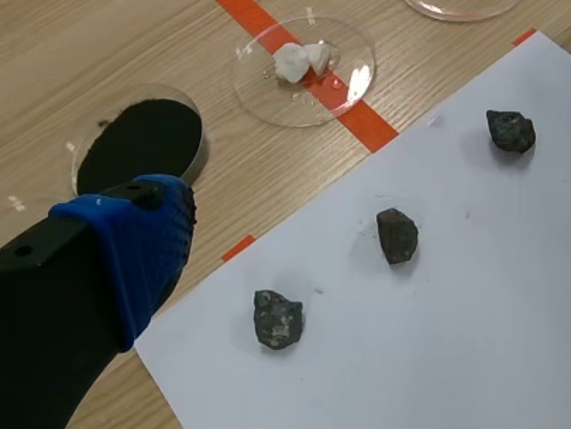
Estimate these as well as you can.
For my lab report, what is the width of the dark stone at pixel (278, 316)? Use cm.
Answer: 2.4 cm
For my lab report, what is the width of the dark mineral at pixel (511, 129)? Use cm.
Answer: 2.4 cm
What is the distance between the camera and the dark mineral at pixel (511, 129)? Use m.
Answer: 0.293 m
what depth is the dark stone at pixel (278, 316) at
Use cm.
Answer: 25.8 cm
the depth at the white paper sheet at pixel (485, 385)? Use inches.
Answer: 9.9 in
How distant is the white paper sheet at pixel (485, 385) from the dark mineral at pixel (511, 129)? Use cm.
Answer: 13.1 cm
